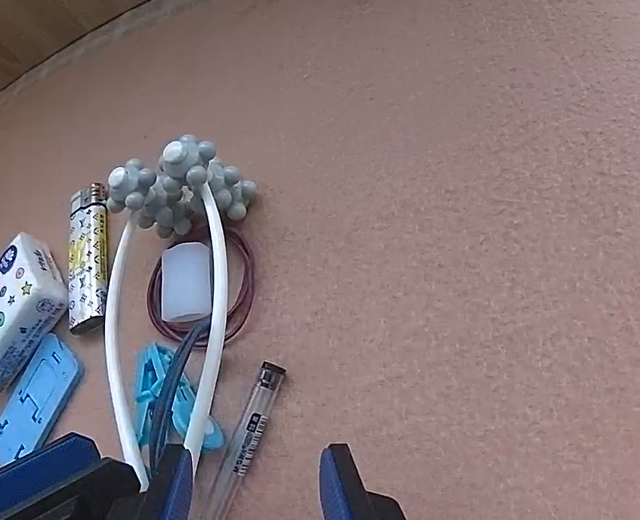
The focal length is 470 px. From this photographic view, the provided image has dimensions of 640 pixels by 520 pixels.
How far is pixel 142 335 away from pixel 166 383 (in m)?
0.044

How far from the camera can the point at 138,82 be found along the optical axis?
0.268 m

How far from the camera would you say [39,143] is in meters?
0.295

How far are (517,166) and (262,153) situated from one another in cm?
10.6

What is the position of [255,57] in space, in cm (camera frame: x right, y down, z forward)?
(-3.0, -10.9, 23.0)

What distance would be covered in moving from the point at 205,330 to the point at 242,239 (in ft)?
0.127

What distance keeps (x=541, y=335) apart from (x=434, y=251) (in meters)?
0.045

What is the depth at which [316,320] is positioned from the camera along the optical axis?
160mm

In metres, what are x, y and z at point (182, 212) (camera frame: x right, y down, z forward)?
(-0.052, -0.019, 0.174)

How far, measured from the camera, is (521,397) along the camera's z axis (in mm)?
126

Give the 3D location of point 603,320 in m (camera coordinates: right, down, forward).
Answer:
(0.089, 0.015, 0.125)

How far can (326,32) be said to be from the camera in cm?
21.8

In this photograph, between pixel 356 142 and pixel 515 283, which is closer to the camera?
pixel 515 283

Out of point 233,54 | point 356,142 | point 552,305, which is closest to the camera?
point 552,305

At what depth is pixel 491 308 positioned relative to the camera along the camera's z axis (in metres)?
0.140

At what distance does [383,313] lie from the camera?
152 mm

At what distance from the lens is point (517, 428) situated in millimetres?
123

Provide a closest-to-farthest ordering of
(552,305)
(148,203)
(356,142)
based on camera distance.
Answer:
(552,305) → (148,203) → (356,142)

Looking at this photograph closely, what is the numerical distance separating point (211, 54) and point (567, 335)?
0.228 meters

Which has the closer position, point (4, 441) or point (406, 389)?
point (406, 389)

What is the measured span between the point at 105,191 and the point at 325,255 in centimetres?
13.4

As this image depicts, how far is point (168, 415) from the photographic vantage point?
14.8 cm

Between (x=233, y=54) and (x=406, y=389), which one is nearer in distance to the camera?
(x=406, y=389)
